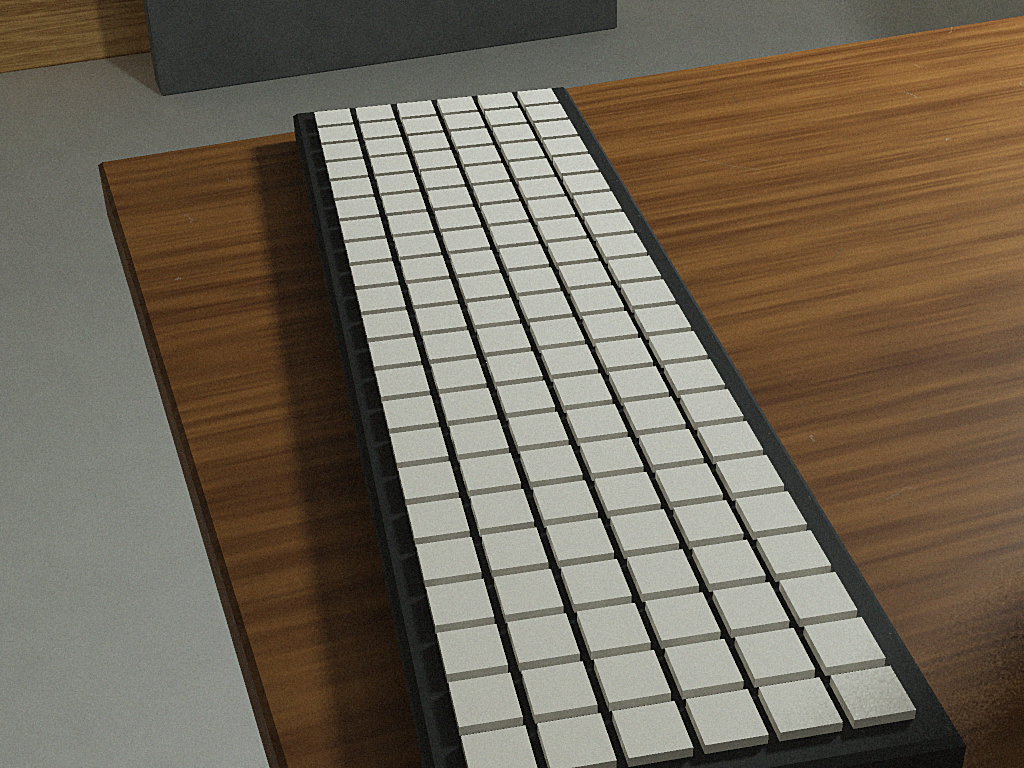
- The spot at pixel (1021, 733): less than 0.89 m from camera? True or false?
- true
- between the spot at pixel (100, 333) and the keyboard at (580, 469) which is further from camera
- the spot at pixel (100, 333)
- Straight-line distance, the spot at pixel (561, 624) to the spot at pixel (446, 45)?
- about 2.64 m
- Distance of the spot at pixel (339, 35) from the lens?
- about 2.86 m
